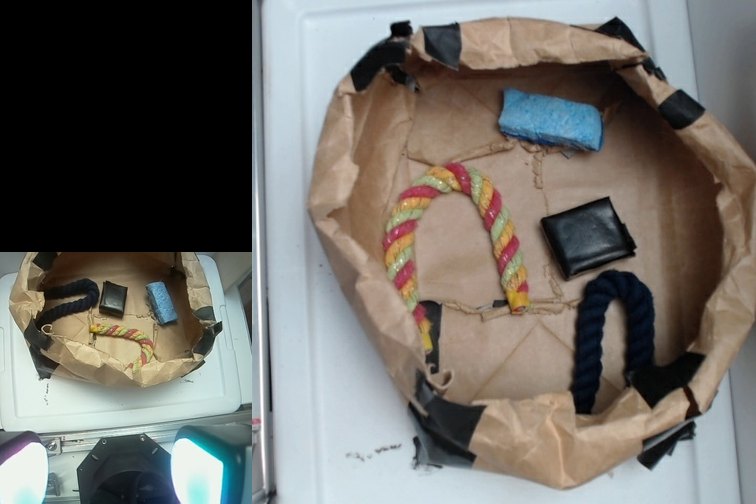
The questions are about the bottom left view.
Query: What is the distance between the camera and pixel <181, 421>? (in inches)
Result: It's roughly 12.5in from the lens.
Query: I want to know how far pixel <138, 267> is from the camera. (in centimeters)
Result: The depth is 31.9cm.
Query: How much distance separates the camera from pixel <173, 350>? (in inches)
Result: It's roughly 12.0in from the lens.
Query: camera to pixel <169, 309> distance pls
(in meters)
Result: That's 0.299m.
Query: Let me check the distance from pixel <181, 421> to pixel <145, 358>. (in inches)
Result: About 5.1in.
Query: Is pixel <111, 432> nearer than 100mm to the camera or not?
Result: No
